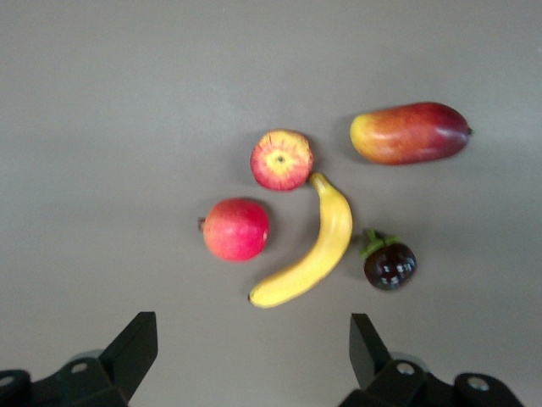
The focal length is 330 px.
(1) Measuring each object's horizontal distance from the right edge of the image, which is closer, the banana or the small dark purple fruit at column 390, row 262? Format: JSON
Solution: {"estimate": "the small dark purple fruit"}
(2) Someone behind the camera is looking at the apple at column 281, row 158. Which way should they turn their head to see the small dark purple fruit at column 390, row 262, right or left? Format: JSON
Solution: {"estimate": "right"}
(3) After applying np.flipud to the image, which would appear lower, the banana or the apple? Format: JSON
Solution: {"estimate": "the apple"}
